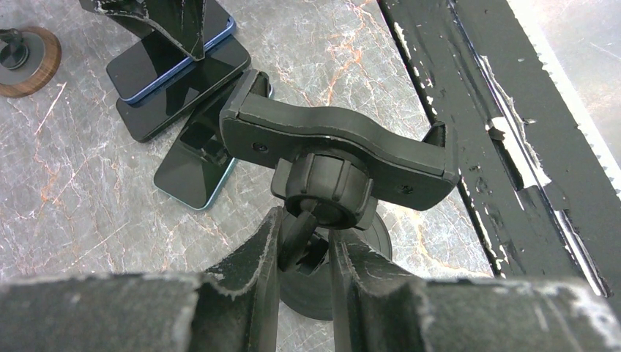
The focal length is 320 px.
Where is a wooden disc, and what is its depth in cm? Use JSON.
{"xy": [16, 91], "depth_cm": 36.6}
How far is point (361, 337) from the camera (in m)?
0.07
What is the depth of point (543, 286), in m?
0.04
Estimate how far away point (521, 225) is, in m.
0.27
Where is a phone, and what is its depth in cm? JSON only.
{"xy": [169, 104], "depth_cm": 32.6}
